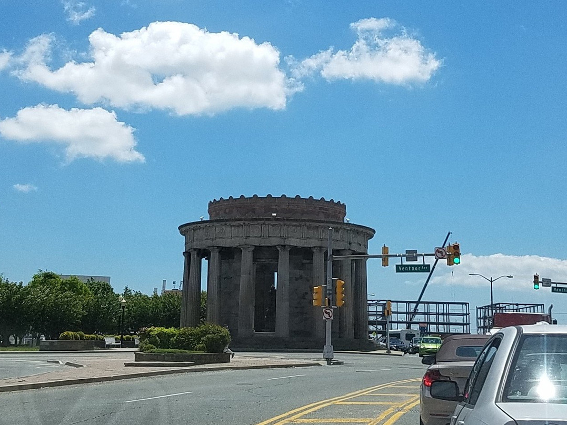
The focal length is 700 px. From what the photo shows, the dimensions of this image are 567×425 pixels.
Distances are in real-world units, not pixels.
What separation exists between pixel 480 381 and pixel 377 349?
2468 inches

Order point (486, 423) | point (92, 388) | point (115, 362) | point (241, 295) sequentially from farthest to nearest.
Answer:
1. point (241, 295)
2. point (115, 362)
3. point (92, 388)
4. point (486, 423)

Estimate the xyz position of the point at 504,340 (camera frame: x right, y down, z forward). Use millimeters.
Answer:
(1420, 826, 4527)

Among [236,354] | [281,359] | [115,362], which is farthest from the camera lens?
[236,354]

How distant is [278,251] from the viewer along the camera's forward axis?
65.4 meters

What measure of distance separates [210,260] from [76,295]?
64.2 feet

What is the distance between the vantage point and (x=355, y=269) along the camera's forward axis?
2726 inches

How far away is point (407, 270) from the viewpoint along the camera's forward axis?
3815 cm

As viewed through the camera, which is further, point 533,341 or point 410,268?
point 410,268

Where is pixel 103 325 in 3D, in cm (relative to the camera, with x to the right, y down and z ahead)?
(-2024, 1276, 7907)

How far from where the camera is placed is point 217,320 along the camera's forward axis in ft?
213

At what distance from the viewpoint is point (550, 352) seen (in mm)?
4320

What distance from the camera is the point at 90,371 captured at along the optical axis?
24596 mm

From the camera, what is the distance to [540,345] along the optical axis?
436cm

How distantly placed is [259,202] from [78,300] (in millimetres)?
22661

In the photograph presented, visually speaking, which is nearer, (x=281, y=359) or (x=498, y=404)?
(x=498, y=404)

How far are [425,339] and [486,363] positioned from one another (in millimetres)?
47585

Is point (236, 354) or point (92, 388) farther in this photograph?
point (236, 354)

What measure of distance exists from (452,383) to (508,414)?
6.56 feet

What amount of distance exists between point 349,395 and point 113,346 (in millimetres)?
38296

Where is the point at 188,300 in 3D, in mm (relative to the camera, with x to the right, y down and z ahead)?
(-9036, 8316, 66690)

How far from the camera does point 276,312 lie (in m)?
63.0

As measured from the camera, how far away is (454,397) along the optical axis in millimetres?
5503
